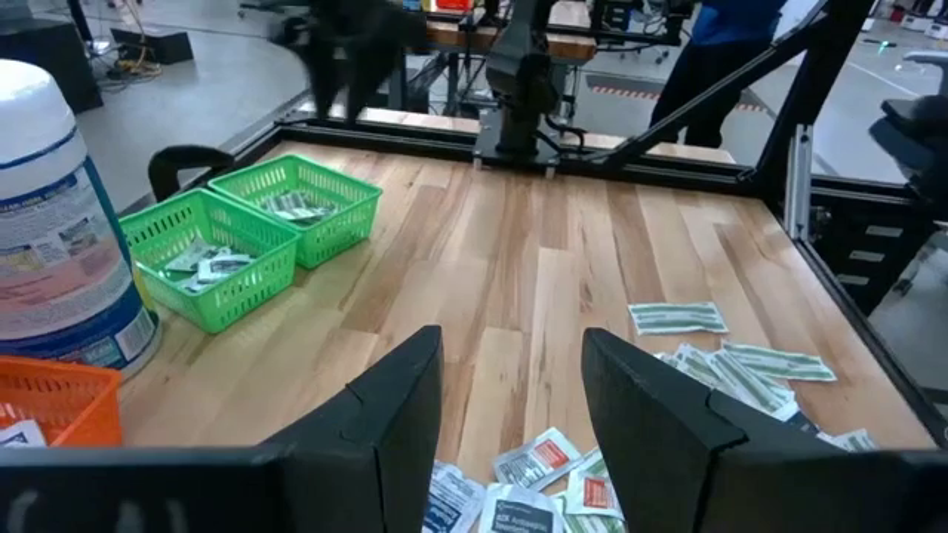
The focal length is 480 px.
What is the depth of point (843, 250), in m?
0.72
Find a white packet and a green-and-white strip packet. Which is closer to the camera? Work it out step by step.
White packet: pixel (531, 465), depth ≈ 33.2 cm
Green-and-white strip packet: pixel (659, 319), depth ≈ 46.5 cm
Comparison: 33.2 < 46.5
Closer: white packet
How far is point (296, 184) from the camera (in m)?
0.59
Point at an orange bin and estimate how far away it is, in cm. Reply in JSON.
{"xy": [54, 393], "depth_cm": 31.3}
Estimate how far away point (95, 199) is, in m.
0.31
